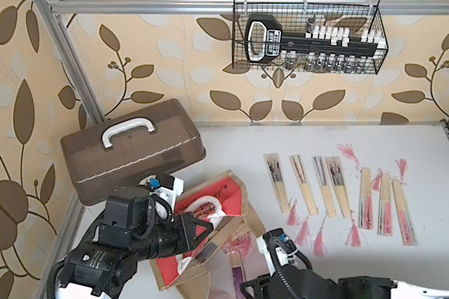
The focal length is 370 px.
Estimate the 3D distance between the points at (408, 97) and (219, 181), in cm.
68.3
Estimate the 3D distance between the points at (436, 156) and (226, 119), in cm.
68.3
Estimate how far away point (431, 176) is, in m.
1.09
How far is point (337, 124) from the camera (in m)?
1.23
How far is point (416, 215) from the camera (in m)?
1.00
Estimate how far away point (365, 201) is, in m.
1.02
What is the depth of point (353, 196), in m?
1.04
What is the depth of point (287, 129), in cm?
123.2
